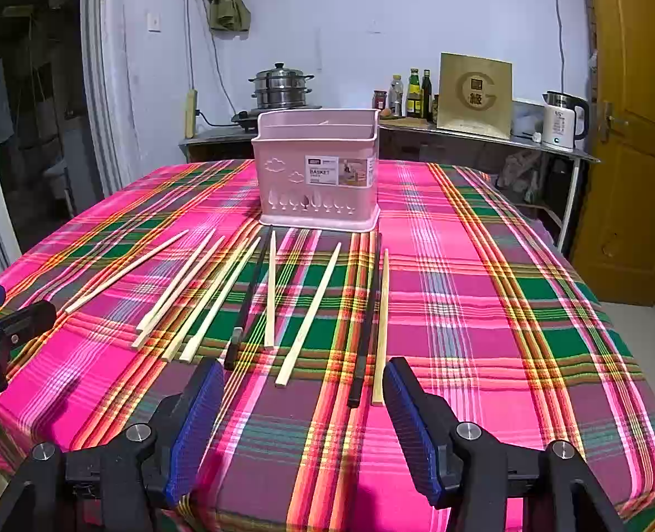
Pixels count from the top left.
How far is the pink plastic utensil basket near (318, 171) from me, looking through this camera? Give it in centimeters.
37.9 centimetres.
What's the length of the vector from the spot at (146, 253) to the pink plastic utensil basket near (318, 171)? Give it in centimeters.
22.5 centimetres.
Depth to the spot at (435, 139), please. Give it in centimeters.
152.8 centimetres.
Please tell me the depth of the spot at (448, 337) as seen from the camera. Give it in centimeters.
24.0 centimetres.
what is distance of the spot at (232, 94) to the camera
Give it in centimeters.
171.5 centimetres.
